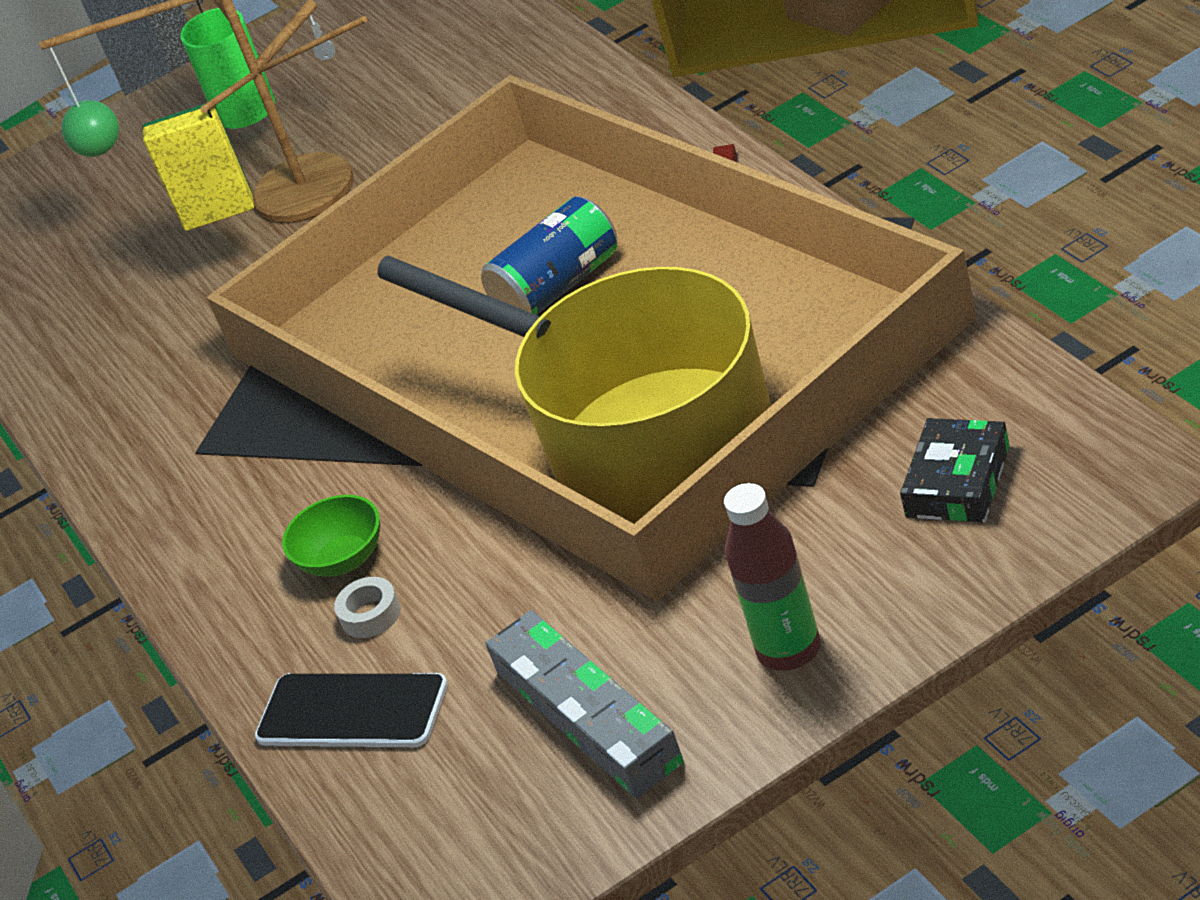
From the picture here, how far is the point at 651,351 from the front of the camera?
2078mm

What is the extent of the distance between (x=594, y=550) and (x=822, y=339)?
310 mm

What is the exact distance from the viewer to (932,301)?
1997 mm

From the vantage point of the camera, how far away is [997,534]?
1850mm

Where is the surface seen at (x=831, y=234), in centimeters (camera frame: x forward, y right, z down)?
(212.0, 20.8, -19.3)

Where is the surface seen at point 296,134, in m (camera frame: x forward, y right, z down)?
(2.562, -0.329, -0.342)

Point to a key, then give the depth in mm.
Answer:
[322,47], 2425 mm

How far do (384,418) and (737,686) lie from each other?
0.461m

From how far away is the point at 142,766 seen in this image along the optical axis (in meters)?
3.149

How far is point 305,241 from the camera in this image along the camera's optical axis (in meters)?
2.283

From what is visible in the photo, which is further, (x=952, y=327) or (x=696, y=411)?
(x=952, y=327)

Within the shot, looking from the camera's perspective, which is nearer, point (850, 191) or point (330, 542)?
point (330, 542)

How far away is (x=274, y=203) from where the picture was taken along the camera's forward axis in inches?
96.23

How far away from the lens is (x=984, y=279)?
3454 millimetres

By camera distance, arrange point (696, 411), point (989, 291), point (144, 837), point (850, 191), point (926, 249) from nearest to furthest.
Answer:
point (696, 411) → point (926, 249) → point (144, 837) → point (989, 291) → point (850, 191)

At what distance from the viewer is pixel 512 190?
2.371 m

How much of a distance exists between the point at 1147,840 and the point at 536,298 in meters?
1.010

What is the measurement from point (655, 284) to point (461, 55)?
669 millimetres
